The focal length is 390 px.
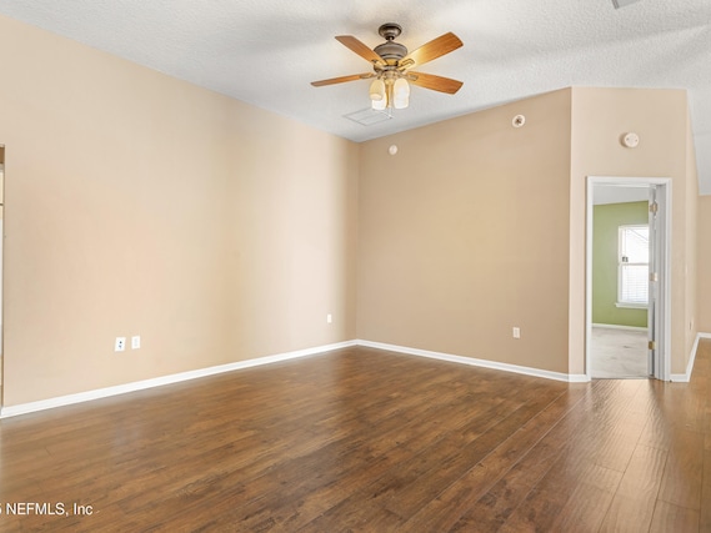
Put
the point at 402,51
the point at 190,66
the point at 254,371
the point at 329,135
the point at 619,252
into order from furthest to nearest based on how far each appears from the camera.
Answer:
the point at 619,252 → the point at 329,135 → the point at 254,371 → the point at 190,66 → the point at 402,51

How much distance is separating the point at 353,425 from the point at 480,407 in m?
1.13

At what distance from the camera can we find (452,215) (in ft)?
16.4

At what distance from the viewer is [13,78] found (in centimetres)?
301

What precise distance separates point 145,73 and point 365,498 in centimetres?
404

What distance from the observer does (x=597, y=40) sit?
317 cm

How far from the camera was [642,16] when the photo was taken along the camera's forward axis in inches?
112

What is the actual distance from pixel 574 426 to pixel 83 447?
3.39 metres

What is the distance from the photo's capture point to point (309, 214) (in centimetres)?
531

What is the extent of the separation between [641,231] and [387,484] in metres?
8.21

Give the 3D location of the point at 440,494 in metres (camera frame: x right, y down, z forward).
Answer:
(0.43, 1.17, 2.00)

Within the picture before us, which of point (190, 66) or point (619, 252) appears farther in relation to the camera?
point (619, 252)

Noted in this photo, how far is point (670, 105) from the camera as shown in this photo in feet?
13.0

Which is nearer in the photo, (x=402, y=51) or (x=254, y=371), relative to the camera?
(x=402, y=51)

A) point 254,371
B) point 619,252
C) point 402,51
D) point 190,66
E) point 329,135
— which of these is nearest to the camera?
point 402,51

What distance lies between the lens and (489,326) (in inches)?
182

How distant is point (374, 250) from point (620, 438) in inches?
148

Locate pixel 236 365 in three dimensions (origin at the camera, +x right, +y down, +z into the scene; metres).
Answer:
(-1.35, 1.12, 4.42)

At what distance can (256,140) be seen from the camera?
15.2ft

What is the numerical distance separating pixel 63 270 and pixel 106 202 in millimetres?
679

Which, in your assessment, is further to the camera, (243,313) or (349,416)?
(243,313)

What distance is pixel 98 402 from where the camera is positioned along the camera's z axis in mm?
3290

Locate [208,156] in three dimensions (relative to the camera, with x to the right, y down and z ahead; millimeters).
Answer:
(-1586, -1182, 4189)
